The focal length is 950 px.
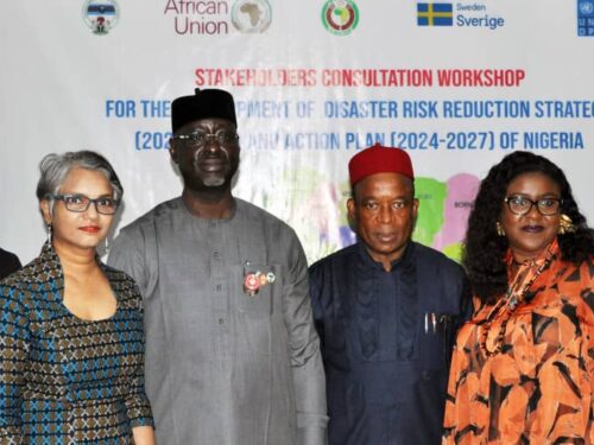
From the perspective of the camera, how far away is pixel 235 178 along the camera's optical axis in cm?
488

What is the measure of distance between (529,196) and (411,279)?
613 mm

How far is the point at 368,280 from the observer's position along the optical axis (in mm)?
3555

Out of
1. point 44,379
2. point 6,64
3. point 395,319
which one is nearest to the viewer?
point 44,379

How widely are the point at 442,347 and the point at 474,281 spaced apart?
298mm

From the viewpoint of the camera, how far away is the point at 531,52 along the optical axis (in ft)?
16.0

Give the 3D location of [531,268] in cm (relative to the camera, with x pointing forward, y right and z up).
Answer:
(313, 78, -15)

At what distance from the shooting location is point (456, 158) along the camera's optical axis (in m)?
4.86

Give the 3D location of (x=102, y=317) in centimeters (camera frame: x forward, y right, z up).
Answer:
(299, -61, -30)

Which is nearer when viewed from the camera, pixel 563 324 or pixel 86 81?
pixel 563 324

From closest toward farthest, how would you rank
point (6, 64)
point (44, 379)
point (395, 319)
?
point (44, 379)
point (395, 319)
point (6, 64)

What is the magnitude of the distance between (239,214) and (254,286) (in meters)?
0.31

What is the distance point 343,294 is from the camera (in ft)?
11.8

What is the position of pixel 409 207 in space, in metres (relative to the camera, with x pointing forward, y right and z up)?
(3.50, 0.42, 0.06)

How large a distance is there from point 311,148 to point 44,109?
135cm

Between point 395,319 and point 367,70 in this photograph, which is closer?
point 395,319

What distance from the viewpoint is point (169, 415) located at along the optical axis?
341cm

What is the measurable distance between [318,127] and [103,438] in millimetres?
2367

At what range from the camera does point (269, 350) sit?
11.5 feet

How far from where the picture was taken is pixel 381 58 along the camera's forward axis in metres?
4.84

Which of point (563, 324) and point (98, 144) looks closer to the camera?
point (563, 324)

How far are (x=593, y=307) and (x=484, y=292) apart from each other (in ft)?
1.47

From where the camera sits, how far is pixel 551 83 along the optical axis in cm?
487
